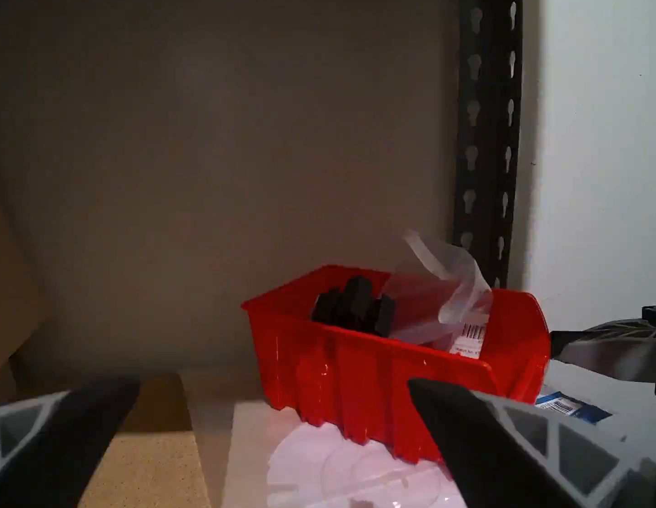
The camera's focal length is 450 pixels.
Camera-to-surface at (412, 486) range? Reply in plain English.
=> The distance between the lens and the surface at (412, 486) is 22.1 centimetres.
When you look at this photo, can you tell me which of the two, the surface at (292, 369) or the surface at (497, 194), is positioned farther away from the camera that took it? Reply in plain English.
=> Of the surface at (292, 369) and the surface at (497, 194), the more distant from the viewpoint is the surface at (497, 194).
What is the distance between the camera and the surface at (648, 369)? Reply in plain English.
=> From the viewpoint of this photo, the surface at (648, 369) is 25.8 centimetres away.
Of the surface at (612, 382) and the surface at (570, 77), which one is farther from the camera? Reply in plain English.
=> Given the surface at (570, 77) and the surface at (612, 382), the farther one from the lens is the surface at (612, 382).
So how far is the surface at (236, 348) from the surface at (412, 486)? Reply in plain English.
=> The distance of the surface at (236, 348) from the surface at (412, 486) is about 24.4 centimetres.
